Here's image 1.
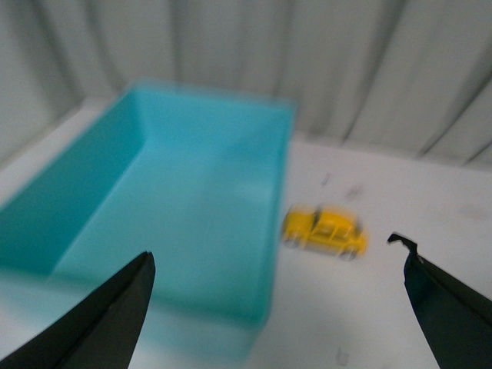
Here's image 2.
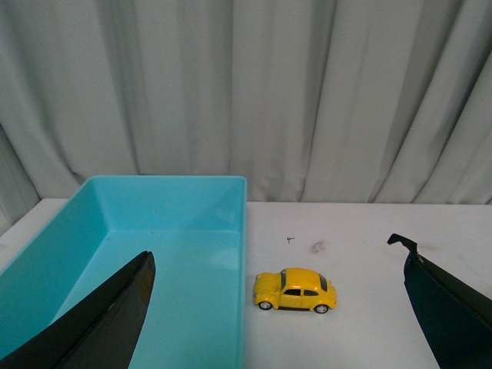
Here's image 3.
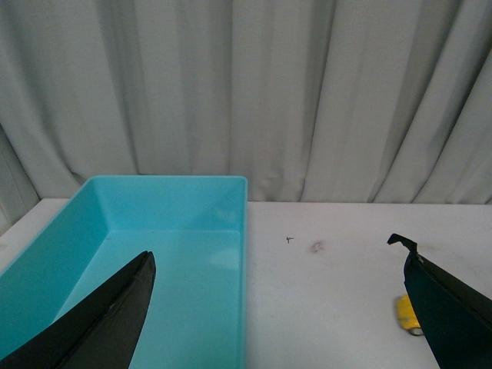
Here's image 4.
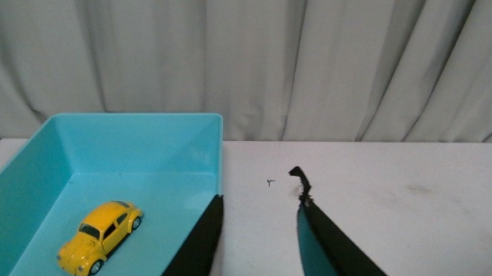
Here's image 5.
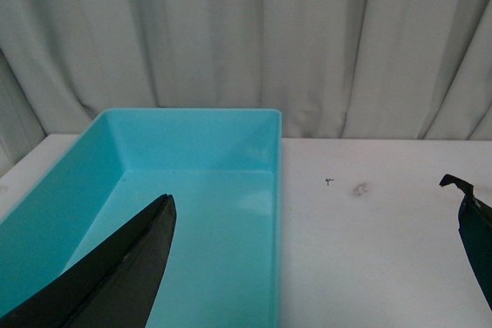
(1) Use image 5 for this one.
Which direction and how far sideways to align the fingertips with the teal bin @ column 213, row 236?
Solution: left 8.5cm
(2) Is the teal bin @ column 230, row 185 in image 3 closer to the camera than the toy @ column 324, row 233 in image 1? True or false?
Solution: false
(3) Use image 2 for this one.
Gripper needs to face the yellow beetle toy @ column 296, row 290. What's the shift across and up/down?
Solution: right 5.2cm and down 21.9cm
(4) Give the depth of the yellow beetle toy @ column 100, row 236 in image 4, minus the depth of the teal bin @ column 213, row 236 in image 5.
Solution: -5.4cm
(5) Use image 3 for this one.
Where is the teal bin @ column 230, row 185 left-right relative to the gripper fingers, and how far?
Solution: left 3.1cm
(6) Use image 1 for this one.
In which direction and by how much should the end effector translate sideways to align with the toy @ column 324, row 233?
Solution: right 8.5cm
